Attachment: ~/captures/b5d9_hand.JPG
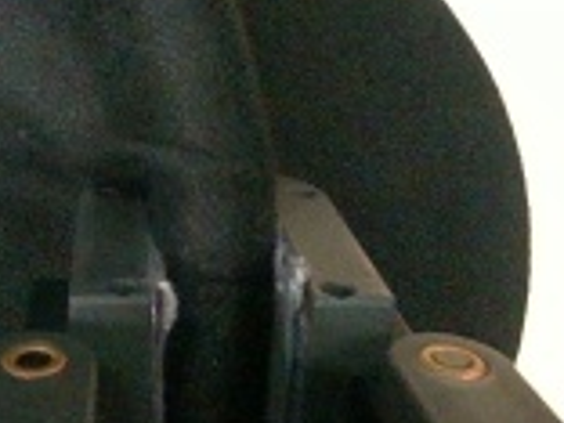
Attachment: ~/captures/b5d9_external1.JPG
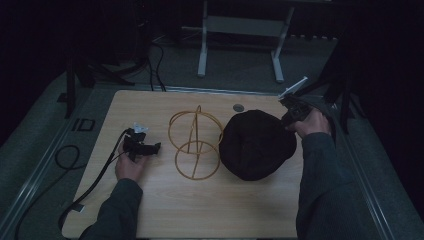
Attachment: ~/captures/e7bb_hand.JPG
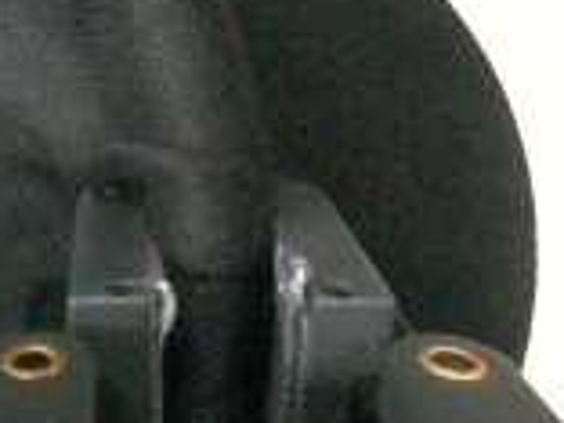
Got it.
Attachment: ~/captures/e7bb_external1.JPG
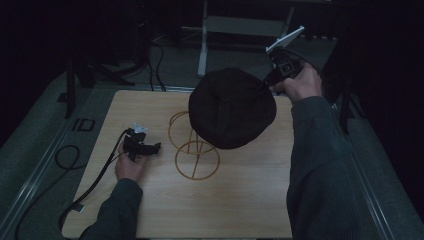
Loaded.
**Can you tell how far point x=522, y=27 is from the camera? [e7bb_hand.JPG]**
That's 408 mm.

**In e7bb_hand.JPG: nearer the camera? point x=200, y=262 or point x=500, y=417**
It's point x=500, y=417.

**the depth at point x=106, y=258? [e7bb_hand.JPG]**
Depth: 86 mm.

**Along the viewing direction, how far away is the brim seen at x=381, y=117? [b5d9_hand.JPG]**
About 160 mm.

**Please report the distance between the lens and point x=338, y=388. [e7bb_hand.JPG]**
That's 84 mm.

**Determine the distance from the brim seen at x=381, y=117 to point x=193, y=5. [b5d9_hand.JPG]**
It comes to 72 mm.

